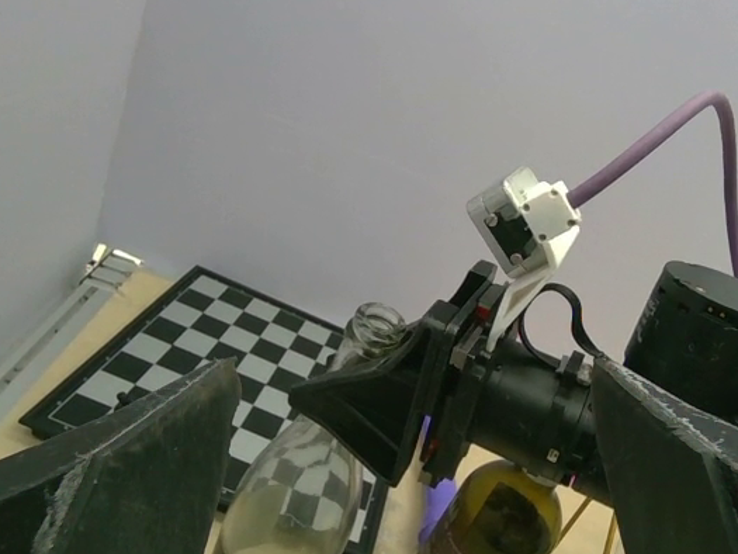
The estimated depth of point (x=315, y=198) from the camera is 30.2 in.
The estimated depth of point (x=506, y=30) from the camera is 25.8 in.
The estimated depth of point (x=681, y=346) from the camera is 9.1 in.
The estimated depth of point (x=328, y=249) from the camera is 31.4 in.
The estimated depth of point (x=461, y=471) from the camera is 26.8 in.
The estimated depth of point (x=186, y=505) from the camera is 4.8 in.
